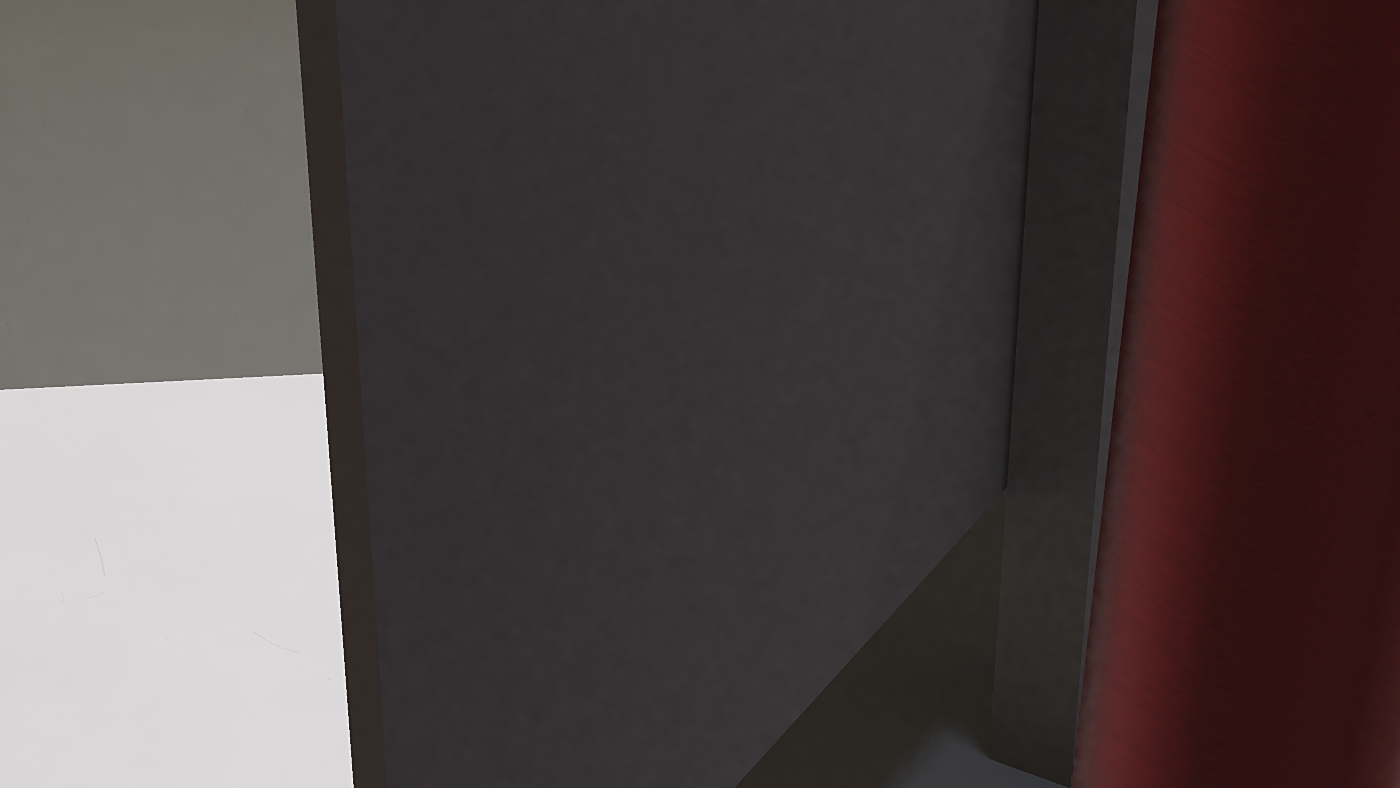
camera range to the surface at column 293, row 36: 298.5 centimeters.
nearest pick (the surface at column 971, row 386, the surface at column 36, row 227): The surface at column 971, row 386.
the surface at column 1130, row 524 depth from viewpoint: 37.2 centimeters.
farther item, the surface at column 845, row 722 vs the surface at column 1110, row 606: The surface at column 845, row 722.
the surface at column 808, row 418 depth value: 70.7 centimeters.
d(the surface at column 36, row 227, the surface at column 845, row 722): 189.7 centimeters.
